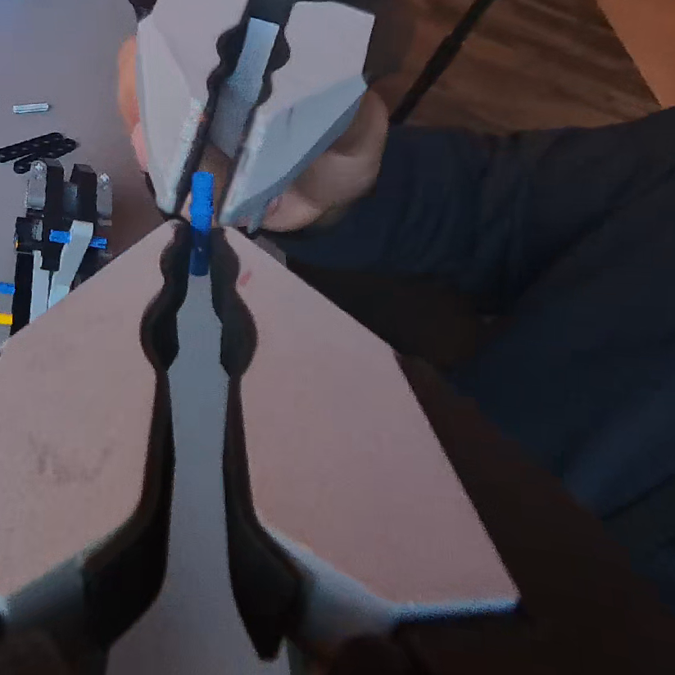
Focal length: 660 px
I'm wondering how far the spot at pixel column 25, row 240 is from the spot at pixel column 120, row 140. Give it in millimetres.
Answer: It's about 153 millimetres.
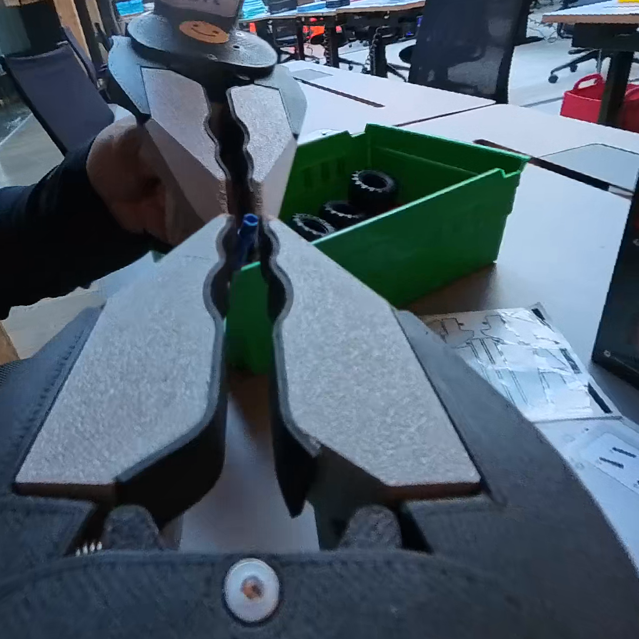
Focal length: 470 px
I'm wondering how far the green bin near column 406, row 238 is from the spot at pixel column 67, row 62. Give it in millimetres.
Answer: It's about 1384 millimetres.
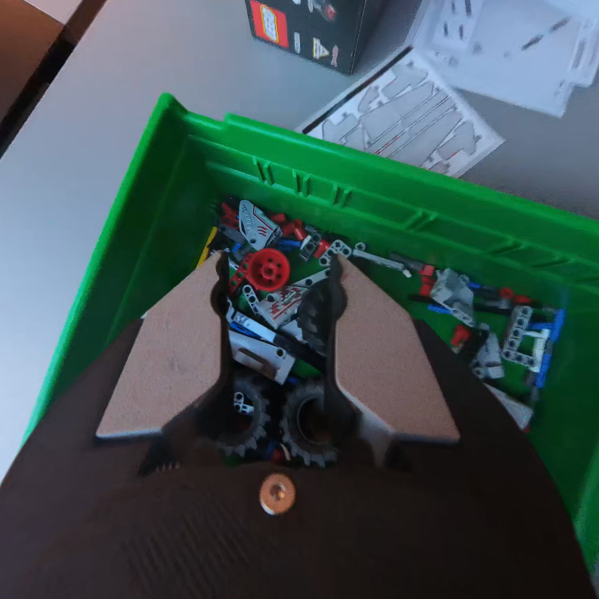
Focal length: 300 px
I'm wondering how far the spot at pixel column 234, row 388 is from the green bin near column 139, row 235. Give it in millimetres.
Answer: It's about 116 millimetres.
